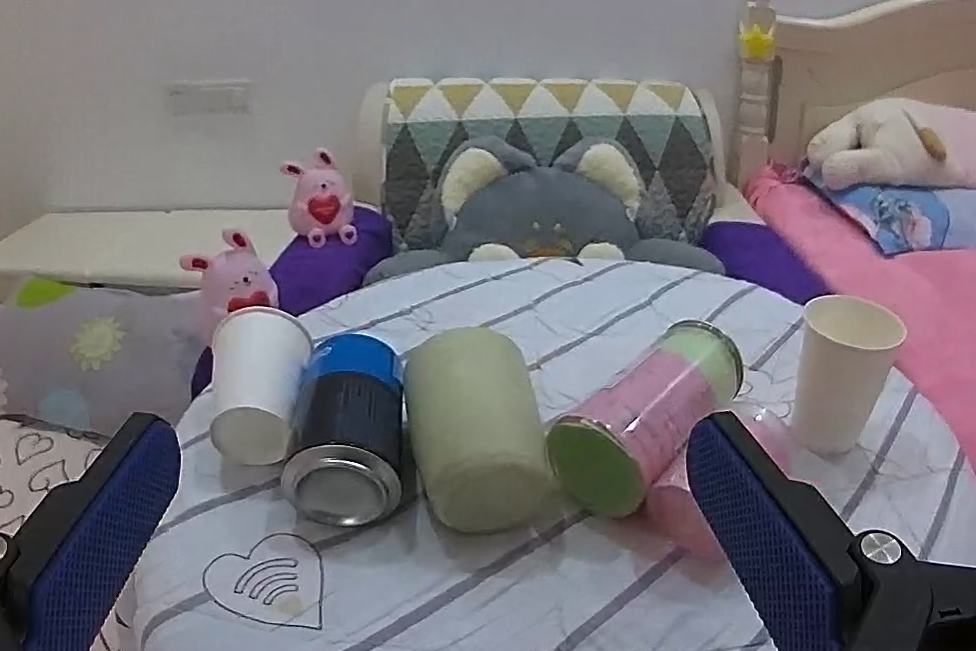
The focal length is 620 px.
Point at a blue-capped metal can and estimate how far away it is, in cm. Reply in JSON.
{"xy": [349, 428], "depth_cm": 30.3}
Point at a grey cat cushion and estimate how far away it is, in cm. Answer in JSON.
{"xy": [543, 211], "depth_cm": 103.5}
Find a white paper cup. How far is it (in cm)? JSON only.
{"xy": [256, 388], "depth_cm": 34.4}
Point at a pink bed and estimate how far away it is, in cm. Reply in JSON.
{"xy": [942, 332], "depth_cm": 64.8}
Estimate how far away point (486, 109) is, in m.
1.195
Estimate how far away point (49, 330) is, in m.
1.046
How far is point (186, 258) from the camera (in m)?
0.687
